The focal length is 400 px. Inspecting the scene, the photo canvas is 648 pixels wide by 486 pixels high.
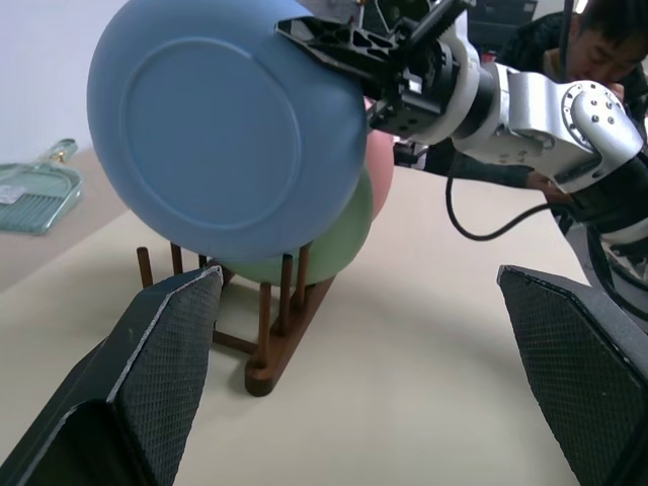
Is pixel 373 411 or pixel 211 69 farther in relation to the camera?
pixel 373 411

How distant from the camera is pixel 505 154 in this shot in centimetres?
27.0

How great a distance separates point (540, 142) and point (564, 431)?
0.235 m

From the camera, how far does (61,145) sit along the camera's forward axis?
586 millimetres

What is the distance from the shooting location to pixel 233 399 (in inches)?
11.53

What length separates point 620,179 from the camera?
0.880 ft

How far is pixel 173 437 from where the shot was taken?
71mm

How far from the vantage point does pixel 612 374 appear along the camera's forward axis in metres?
0.062

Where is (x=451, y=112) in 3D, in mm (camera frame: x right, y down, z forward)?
(76, -79, 236)

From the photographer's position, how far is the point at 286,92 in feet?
0.696

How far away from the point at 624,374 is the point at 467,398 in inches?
11.10

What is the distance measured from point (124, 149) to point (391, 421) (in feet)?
0.849

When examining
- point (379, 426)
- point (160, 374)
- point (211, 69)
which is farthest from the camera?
point (379, 426)

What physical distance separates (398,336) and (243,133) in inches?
9.31

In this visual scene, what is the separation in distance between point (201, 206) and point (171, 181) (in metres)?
0.023

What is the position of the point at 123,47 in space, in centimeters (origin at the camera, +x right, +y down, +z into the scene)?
(-10.9, -10.7, 21.3)

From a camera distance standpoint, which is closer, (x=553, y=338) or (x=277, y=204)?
(x=553, y=338)

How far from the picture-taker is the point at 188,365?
0.079 metres

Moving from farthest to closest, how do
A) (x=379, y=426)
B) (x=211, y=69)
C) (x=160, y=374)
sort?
1. (x=379, y=426)
2. (x=211, y=69)
3. (x=160, y=374)

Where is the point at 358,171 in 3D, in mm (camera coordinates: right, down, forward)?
(23, -46, 252)

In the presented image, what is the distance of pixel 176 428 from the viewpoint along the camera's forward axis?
72 millimetres

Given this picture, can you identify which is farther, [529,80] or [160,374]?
[529,80]

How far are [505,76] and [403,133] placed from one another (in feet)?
0.262
